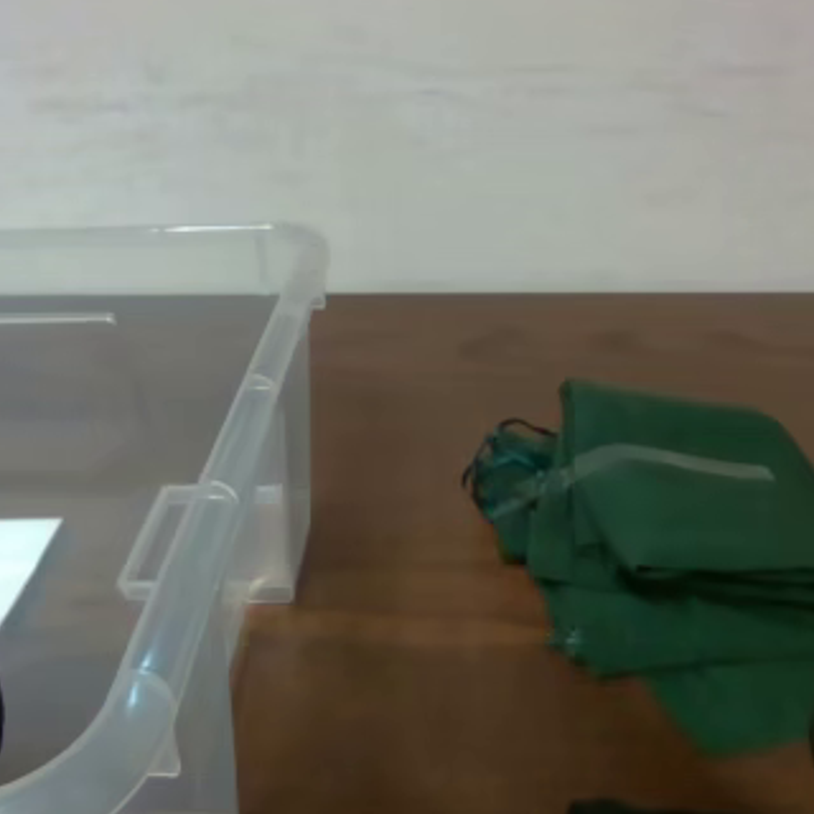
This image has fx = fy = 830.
As pictured, is the green garment seen at (713,576) to the right or the left of the gripper fingers?
Answer: right
Does forward motion of 8.8 cm put the gripper's fingertips on the far side of the point level with the green garment seen at (713,576)?
Answer: no
